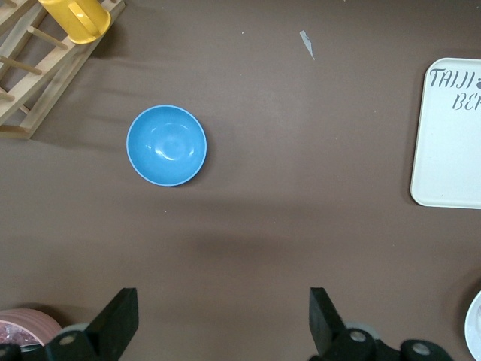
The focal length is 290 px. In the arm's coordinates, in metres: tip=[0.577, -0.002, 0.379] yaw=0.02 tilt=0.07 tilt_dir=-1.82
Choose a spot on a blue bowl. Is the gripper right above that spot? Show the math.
Blue bowl: at (166, 137)
Going straight down, the gripper lands at: (241, 184)
Error right in the image ≈ -0.132 m
Error up in the image ≈ 0.091 m
Image right, in the arm's axes = (cos(yaw), sin(yaw)) = (cos(0.02), sin(0.02)) = (1.000, 0.020)
Image up, in the arm's axes = (-sin(yaw), cos(yaw)) = (-0.020, 1.000)
Move = error right · image right + error up · image up = -0.132 · (1.000, 0.020) + 0.091 · (-0.020, 1.000) = (-0.134, 0.088) m
New position = tip + move = (0.577, -0.002) + (-0.134, 0.088) = (0.443, 0.086) m
Length of the move = √((-0.134)² + 0.088²) = 0.160 m
Lined up (within 0.02 m)? 0.160 ≥ 0.02, so no
